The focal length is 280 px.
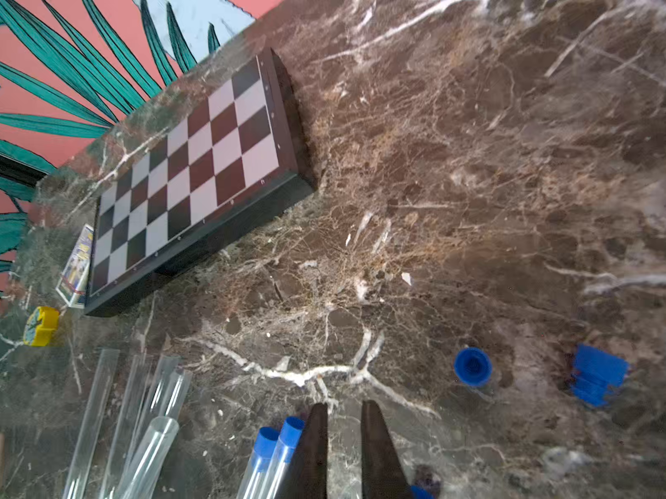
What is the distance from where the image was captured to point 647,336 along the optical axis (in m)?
0.114

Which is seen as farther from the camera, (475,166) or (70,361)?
(70,361)

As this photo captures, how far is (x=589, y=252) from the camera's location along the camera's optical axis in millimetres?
131

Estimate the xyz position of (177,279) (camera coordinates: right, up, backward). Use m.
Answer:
(-0.155, -0.028, -0.282)

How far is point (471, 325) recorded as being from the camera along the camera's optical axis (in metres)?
0.147

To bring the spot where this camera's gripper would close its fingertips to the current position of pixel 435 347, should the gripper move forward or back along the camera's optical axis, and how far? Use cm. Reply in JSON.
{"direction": "forward", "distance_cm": 5.9}

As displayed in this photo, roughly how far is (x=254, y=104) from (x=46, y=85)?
0.449 meters

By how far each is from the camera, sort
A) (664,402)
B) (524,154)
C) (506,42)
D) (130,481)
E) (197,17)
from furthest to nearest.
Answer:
(197,17), (130,481), (506,42), (524,154), (664,402)

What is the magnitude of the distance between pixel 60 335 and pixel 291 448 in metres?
0.392

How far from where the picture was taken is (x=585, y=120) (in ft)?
0.484

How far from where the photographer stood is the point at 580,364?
0.115 meters

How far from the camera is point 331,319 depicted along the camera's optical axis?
18.8 centimetres

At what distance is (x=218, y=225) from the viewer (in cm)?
23.0

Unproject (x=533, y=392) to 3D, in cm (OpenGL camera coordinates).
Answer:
(9.4, -6.3, -12.7)

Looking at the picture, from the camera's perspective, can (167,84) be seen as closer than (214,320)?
No

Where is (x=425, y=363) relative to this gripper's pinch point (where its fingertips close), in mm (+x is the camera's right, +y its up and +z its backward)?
(48, -6, -59)

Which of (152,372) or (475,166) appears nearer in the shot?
(475,166)

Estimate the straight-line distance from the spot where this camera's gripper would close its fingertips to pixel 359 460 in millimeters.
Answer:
86

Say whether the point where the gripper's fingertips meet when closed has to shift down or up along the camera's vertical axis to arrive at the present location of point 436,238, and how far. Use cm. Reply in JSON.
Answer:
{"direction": "up", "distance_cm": 5.9}

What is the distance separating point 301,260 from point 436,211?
0.336 ft

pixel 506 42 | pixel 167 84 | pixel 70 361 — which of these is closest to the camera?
pixel 506 42

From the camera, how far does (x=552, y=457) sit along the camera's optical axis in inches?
4.63

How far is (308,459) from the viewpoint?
0.220ft

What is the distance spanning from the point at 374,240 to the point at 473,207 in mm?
63

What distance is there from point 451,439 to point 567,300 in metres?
0.085

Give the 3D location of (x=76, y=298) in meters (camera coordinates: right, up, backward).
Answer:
(-0.309, -0.055, -0.344)

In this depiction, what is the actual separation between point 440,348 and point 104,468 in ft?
1.052
